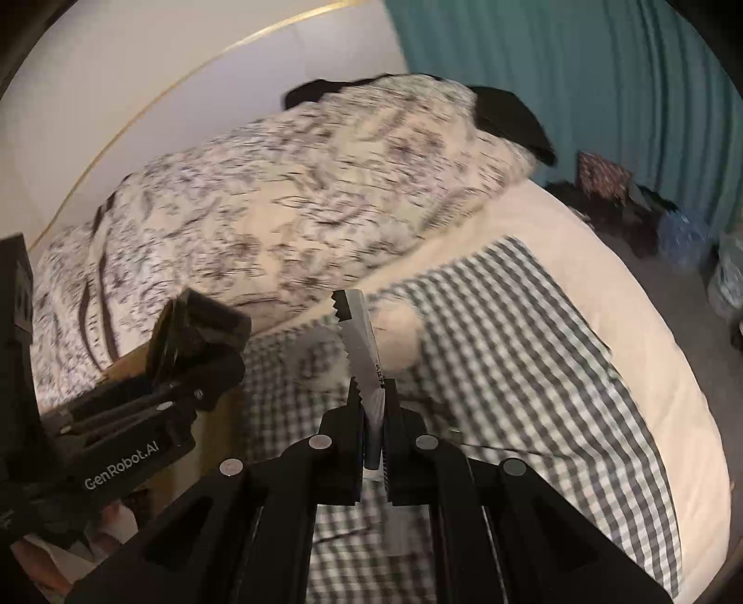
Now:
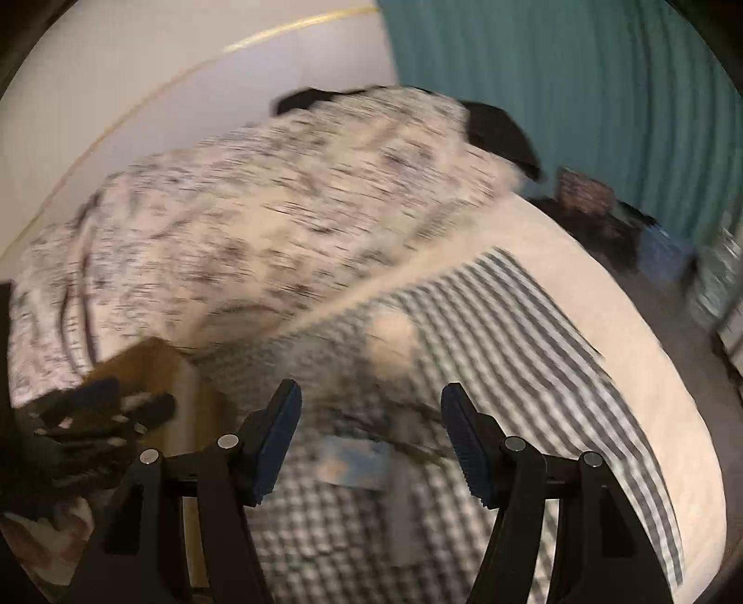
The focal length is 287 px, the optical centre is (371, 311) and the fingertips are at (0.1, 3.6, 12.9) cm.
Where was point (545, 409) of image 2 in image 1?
[551, 405]
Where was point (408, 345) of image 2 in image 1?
[413, 336]
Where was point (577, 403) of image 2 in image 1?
[583, 400]
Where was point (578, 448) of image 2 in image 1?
[582, 446]
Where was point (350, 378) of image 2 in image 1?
[358, 370]
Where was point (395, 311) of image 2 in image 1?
[402, 302]
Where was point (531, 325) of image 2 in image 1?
[540, 317]
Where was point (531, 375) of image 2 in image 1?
[537, 370]
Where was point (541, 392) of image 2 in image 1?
[547, 388]
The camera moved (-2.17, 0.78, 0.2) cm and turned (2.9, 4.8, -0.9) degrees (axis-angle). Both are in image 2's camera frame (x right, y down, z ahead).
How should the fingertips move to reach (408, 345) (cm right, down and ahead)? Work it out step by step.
In image 1: (413, 336)
Lens distortion: small
Corrected for the turn = (413, 336) rotated by (-2.9, -4.8, 0.9) degrees = (388, 351)
Disparity in x = 388 - 408 = -20 px
Pixels from centre = 388 - 371 = 17 px
Depth = (focal length * move right - pixels from centre * move ahead) / disparity = (287 * (-2.17) - 17 * 0.2) / (-20) = (-622.79 - 3.4) / (-20) = -626.19 / (-20) = 31.3 cm
Right of the camera = (x - centre x) * depth / focal length = (408 - 371) * 31.3 / 287 = 4.0 cm
Down from the camera = (y - centre y) * depth / focal length = (345 - 311) * 31.3 / 287 = 3.7 cm
Offset = (right, down, depth) - fingertips = (4.0, 3.7, 31.3) - (0.1, 3.6, 12.9) = (3.9, 0.1, 18.4) cm
If I closed now, would that point be between the fingertips? no
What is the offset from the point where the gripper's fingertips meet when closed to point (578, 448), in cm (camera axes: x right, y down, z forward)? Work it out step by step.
In image 1: (582, 446)
Lens distortion: too large to triangulate
Estimated depth: about 20.1 cm
Right of the camera: about 20.2 cm
Down from the camera: about 13.3 cm
Offset = (right, down, depth) - fingertips = (20.2, 13.3, 20.1) - (0.1, 3.6, 12.9) = (20.1, 9.7, 7.2) cm
If I closed now, would that point be between the fingertips? no
